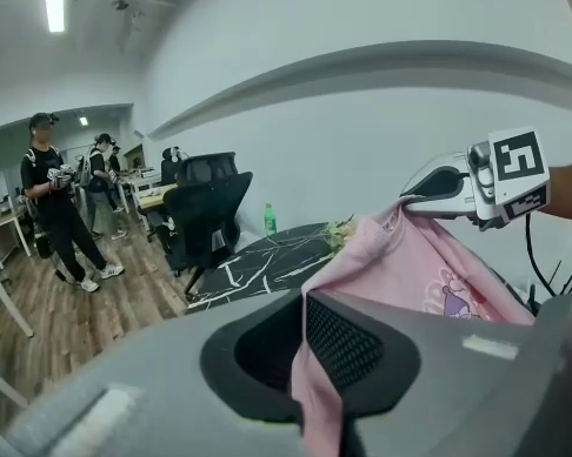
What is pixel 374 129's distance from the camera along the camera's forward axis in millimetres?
744

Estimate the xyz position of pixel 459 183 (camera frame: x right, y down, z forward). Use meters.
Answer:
(0.227, -0.051, 0.167)

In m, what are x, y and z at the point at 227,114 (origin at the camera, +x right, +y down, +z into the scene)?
(-0.527, -0.976, 1.326)

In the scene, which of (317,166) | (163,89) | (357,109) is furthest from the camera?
(163,89)

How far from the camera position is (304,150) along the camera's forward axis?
104.0 cm

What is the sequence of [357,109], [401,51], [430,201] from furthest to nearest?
[357,109] > [401,51] > [430,201]

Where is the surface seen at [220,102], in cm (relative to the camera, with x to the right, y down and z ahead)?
(-61.5, -111.5, 132.7)

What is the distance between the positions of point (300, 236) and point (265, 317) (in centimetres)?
55.2

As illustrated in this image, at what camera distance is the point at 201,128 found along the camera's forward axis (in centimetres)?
163.5

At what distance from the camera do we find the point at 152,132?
89.69 inches

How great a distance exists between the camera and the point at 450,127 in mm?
526

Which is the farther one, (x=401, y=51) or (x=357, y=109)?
(x=357, y=109)

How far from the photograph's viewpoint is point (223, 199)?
97.4 cm

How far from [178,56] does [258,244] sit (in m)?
2.31

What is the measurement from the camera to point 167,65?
4.714ft

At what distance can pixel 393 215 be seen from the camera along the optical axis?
207 mm

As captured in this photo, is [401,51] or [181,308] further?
[181,308]

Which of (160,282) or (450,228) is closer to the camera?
(450,228)

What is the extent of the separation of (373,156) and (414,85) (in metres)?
0.41

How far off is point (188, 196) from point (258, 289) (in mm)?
640

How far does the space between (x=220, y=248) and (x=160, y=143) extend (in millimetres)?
2605

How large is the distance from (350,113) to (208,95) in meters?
1.17

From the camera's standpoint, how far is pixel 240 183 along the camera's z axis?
1.01 meters
